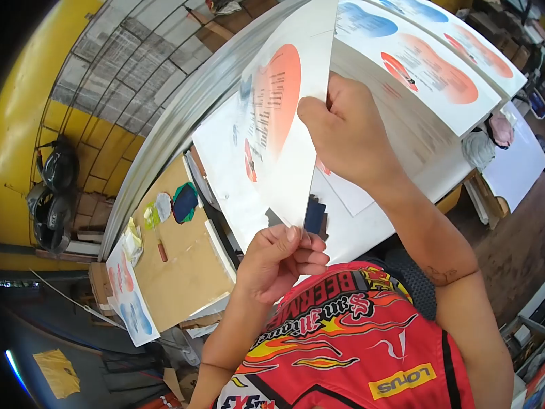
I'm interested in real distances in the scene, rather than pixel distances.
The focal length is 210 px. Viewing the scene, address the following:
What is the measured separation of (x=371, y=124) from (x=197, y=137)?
886 mm

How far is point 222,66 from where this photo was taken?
0.704 meters

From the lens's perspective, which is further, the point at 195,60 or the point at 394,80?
the point at 195,60

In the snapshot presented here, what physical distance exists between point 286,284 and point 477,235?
1423 millimetres

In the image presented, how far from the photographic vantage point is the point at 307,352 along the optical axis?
199mm

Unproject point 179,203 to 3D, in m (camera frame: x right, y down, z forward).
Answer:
(-0.442, -0.008, 0.916)

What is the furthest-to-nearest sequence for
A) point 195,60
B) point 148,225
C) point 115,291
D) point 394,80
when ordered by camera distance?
point 115,291, point 148,225, point 195,60, point 394,80

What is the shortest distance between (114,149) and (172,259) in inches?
26.77

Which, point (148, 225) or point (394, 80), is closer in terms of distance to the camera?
point (394, 80)

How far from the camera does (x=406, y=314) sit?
194 mm

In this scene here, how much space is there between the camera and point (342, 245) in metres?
0.575

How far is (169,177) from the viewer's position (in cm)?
97.8

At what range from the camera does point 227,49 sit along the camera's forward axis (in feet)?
2.075

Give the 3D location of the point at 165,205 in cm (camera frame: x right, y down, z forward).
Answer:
(-54.4, -0.2, 95.7)

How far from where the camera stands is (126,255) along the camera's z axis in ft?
3.483

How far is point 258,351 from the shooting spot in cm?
23.4

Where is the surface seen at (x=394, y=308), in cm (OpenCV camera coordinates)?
(15.7, 13.6, 21.3)

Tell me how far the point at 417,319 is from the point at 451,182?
0.529 meters

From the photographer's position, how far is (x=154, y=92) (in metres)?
0.747

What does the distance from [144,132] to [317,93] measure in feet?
3.459

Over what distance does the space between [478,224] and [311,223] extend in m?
1.262

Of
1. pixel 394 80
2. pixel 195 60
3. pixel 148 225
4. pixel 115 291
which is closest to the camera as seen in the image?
pixel 394 80
